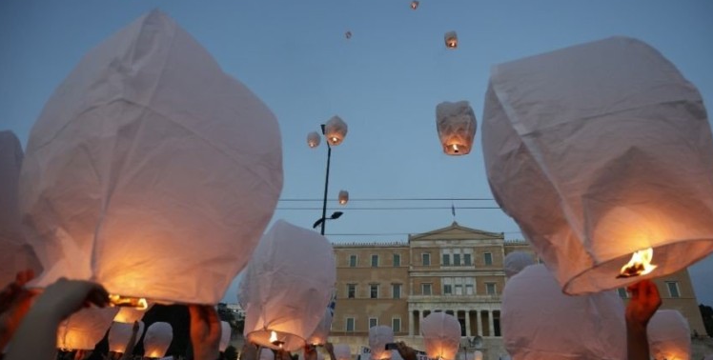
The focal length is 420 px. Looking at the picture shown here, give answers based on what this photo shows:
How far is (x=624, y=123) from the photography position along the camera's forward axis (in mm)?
1654

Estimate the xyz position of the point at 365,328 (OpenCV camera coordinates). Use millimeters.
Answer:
(1216, 19314, 54499)

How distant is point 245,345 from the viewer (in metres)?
4.57

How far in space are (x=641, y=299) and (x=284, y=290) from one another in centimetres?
254

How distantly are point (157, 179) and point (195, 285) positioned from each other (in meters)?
0.39

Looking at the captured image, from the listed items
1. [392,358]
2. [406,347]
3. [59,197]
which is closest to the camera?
[59,197]

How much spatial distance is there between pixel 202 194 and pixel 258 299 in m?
2.28

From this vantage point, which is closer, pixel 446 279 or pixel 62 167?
pixel 62 167

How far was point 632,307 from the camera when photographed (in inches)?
88.8

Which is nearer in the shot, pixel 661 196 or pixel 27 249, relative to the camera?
pixel 661 196

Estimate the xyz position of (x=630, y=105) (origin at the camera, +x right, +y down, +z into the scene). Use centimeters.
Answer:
(112, -31, 169)

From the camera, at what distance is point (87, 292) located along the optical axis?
4.18 feet

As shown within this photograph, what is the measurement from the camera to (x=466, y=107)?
4.12 meters

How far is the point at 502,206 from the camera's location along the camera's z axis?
2.10 m

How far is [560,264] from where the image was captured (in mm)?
1894

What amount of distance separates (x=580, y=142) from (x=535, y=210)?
359 millimetres

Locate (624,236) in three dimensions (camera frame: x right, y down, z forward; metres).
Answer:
(1.09, 0.23, 1.66)

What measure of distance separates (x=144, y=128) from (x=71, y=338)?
357cm

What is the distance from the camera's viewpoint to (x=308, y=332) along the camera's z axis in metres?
3.62

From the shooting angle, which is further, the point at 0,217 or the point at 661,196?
the point at 0,217

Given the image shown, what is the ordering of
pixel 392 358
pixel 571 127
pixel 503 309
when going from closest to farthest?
1. pixel 571 127
2. pixel 503 309
3. pixel 392 358

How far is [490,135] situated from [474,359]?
4542 centimetres

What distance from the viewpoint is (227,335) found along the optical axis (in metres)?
9.71
